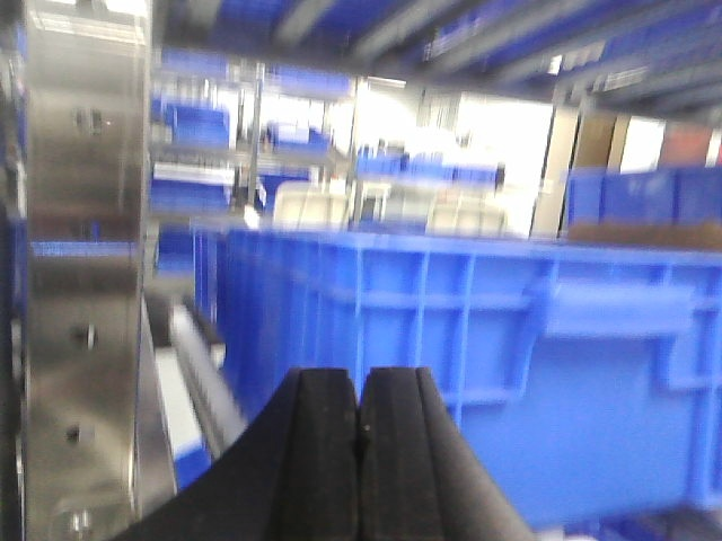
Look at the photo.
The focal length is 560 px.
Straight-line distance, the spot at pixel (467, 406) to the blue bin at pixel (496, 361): 0.029 metres.
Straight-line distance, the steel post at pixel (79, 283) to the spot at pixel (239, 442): 0.219 metres.
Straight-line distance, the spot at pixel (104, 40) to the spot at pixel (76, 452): 0.208 metres.
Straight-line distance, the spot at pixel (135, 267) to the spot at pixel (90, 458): 0.106 metres.
